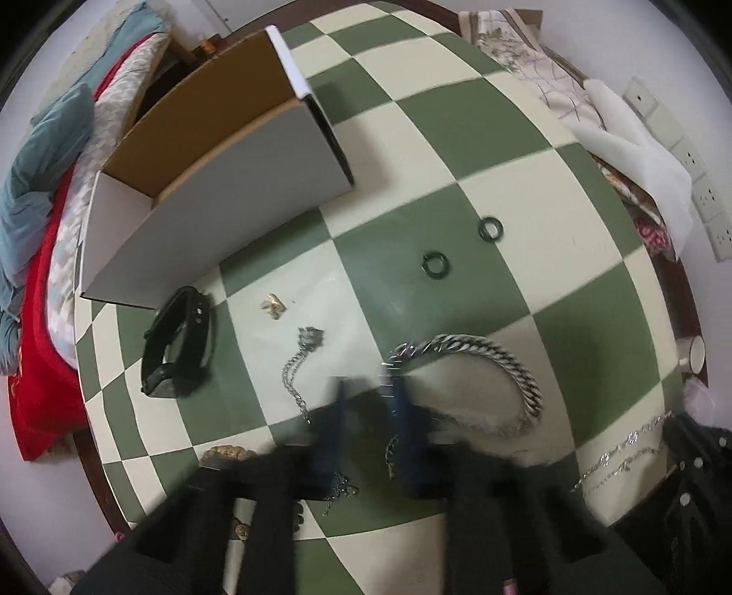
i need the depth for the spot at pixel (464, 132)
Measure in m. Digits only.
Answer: 0.139
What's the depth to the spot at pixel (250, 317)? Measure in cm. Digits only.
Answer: 15.3
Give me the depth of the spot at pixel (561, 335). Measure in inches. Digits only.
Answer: 4.6
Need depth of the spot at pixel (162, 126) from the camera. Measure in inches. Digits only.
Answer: 5.3
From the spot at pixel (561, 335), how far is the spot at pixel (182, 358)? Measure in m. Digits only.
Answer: 0.207
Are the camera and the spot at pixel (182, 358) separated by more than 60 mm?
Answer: yep
